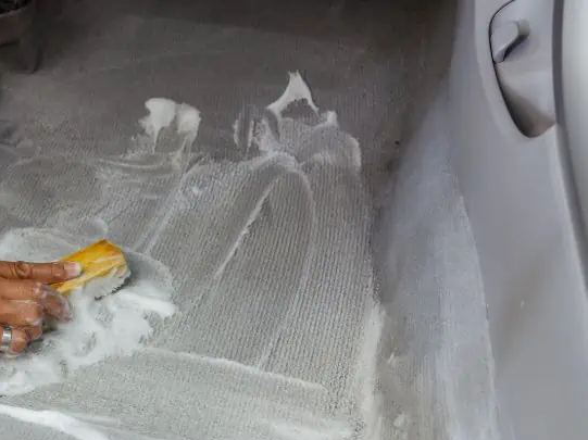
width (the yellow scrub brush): 56 mm
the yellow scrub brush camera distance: 1189 mm
